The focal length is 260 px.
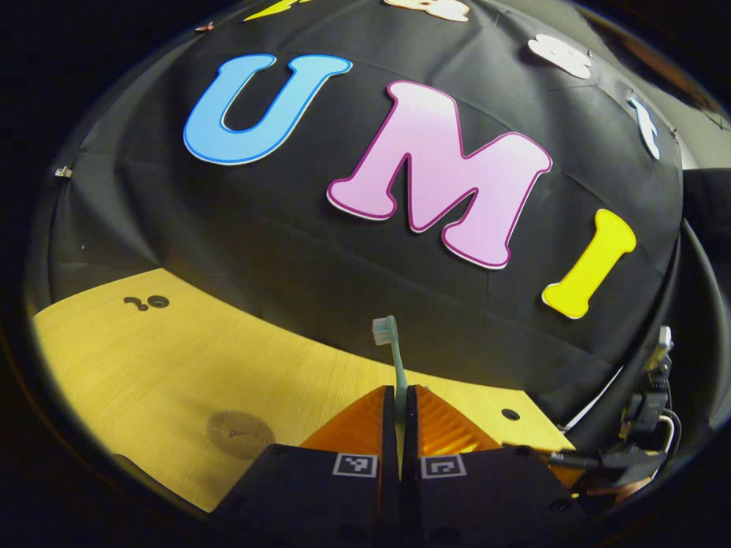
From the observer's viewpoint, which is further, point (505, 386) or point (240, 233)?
point (505, 386)

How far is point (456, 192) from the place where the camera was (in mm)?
405

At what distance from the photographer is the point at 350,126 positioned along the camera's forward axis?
37.1 centimetres

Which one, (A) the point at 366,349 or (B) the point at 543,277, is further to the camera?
(A) the point at 366,349

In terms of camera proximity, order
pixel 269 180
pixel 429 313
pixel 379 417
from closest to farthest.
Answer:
pixel 379 417
pixel 269 180
pixel 429 313

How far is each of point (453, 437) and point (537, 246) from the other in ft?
1.608

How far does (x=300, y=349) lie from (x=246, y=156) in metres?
0.451

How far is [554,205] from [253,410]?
681 mm

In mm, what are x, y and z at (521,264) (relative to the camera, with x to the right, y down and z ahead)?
(314, -25, 439)

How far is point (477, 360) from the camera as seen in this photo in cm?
53.6

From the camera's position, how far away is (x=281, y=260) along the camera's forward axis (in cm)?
47.7

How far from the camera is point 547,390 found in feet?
1.817

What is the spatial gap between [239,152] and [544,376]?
0.972 metres

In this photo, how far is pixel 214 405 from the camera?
26.6 centimetres

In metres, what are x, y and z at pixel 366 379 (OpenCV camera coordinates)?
(-0.004, 0.246, 0.481)

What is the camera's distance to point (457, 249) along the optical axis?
17.38 inches

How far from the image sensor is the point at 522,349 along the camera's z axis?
1.658ft

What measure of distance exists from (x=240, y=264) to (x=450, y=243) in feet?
1.396

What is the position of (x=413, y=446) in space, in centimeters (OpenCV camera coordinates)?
(1.5, 7.5, 7.4)

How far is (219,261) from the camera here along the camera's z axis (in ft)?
1.620

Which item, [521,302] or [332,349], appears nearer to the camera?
[521,302]

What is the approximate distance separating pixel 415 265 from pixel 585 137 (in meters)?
0.537

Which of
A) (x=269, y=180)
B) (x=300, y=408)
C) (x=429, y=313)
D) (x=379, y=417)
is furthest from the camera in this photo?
(x=429, y=313)
